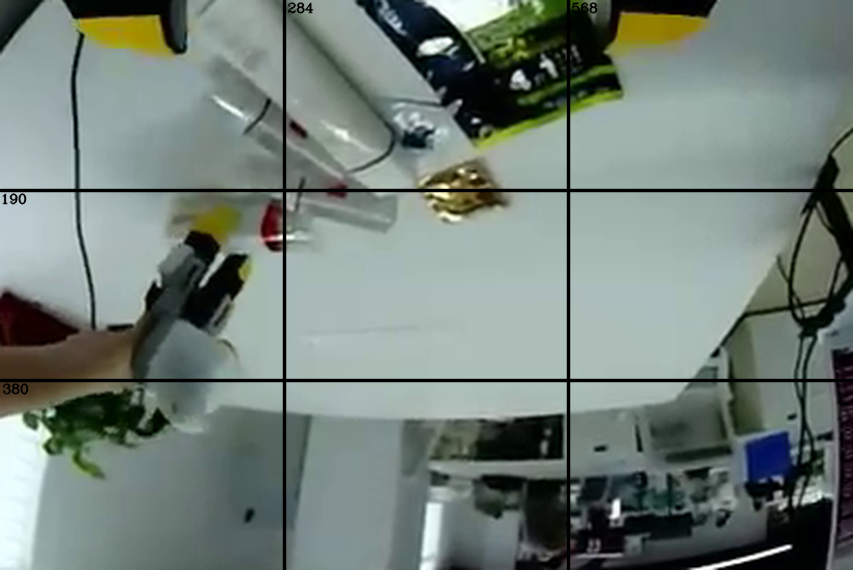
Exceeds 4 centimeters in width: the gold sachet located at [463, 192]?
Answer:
Yes
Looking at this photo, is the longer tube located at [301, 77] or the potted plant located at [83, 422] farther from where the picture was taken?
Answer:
potted plant
